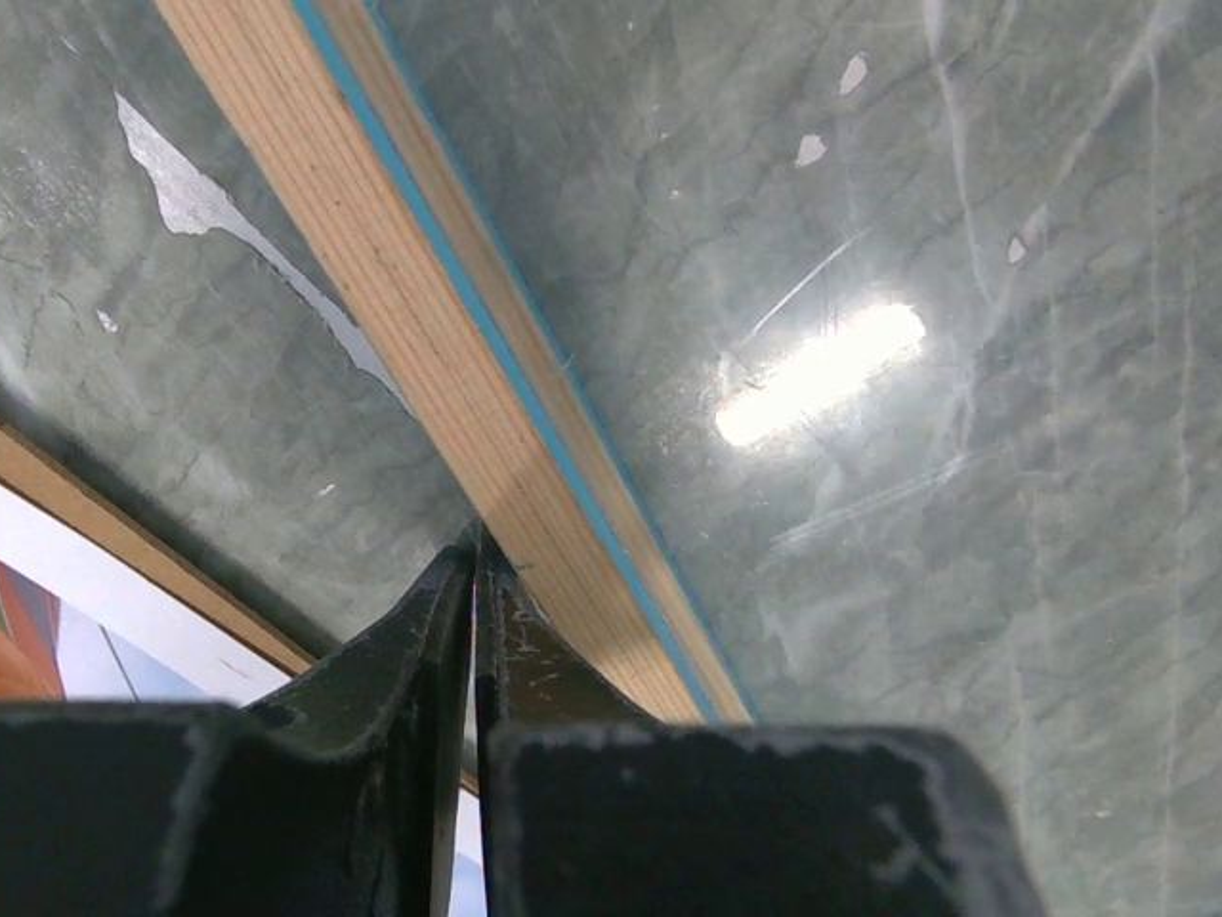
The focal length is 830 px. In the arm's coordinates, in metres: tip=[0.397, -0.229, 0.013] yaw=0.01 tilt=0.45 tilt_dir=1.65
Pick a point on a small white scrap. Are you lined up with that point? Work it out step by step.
Small white scrap: at (810, 151)
Going straight down, the gripper lands at: (474, 556)
Offset right in the image ≈ 0.049 m
Offset up in the image ≈ 0.070 m
Image right, in the arm's axes = (cos(yaw), sin(yaw)) = (cos(0.01), sin(0.01)) = (1.000, 0.010)
Image up, in the arm's axes = (-sin(yaw), cos(yaw)) = (-0.010, 1.000)
Move = offset right × image right + offset up × image up = 0.049 × (1.000, 0.010) + 0.070 × (-0.010, 1.000) = (0.048, 0.070) m
Goal = tip + move = (0.397, -0.229) + (0.048, 0.070) = (0.445, -0.159) m
Length of the move = √(0.048² + 0.070²) = 0.085 m
Lined up (within 0.02 m)? 0.085 ≥ 0.02, so no
